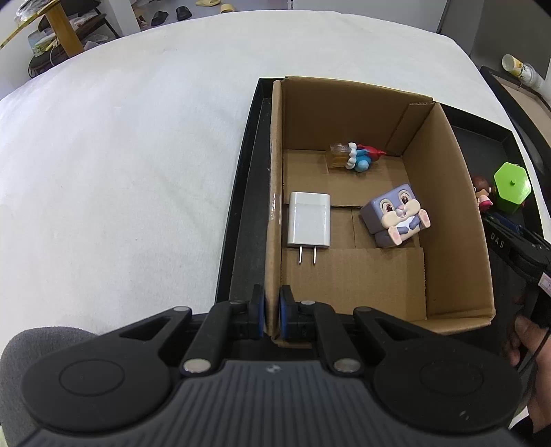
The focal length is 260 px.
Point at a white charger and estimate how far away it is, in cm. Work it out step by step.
Pixel: (309, 208)
Endpoints: (288, 227), (330, 229)
Size in pixels = √((330 - 288)² + (229 - 227)²) = 42 px
Physical size ≈ 3.5 cm
Distance = focal length · physical size / size in pixels = 260 · 3.5 / 42 = 21.7 cm
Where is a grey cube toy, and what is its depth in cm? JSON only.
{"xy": [395, 216], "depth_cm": 19.7}
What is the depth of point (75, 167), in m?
0.301
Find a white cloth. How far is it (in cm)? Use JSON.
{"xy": [113, 205], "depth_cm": 26.9}
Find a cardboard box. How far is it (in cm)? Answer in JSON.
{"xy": [433, 281], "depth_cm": 19.5}
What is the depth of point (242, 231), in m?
0.244
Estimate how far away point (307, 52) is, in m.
0.368
